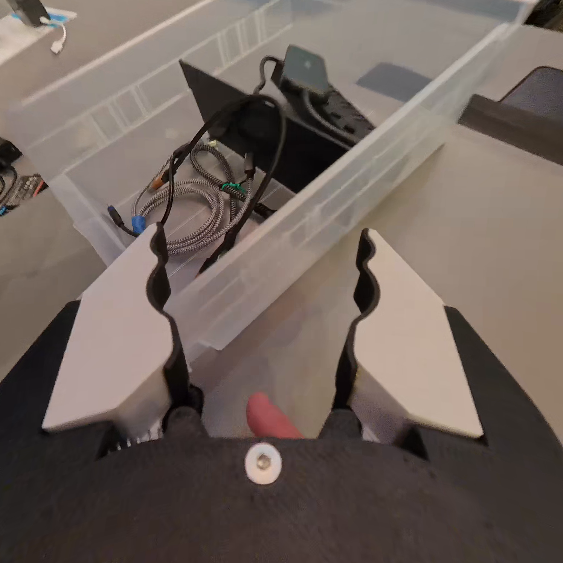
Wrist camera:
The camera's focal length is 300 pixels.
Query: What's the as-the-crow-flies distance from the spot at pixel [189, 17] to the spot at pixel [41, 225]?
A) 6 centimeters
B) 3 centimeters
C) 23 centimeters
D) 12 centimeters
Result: C) 23 centimeters
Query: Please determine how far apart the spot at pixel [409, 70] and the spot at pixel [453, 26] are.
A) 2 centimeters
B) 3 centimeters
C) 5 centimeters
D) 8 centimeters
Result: C) 5 centimeters
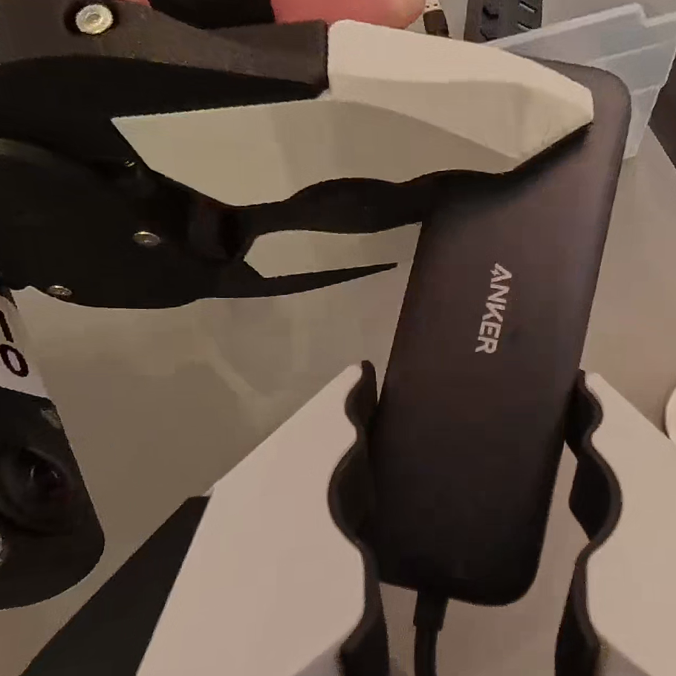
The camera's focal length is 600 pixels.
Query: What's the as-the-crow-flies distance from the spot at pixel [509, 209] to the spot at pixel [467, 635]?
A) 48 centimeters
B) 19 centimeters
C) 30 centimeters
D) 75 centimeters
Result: B) 19 centimeters
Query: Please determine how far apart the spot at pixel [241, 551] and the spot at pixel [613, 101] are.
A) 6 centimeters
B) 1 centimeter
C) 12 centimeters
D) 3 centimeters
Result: C) 12 centimeters
